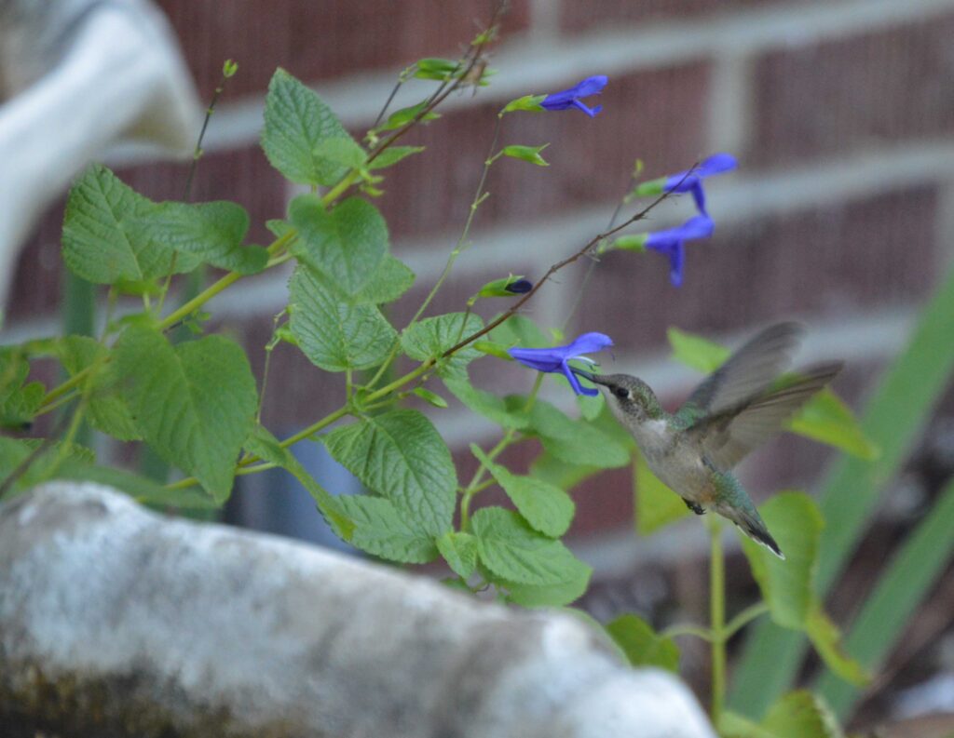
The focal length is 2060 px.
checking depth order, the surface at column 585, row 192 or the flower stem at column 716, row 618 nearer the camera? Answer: the flower stem at column 716, row 618
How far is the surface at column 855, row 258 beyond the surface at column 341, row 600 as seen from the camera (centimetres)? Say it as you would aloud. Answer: eighty centimetres
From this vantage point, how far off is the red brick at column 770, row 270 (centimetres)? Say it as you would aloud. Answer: one hundred twenty centimetres
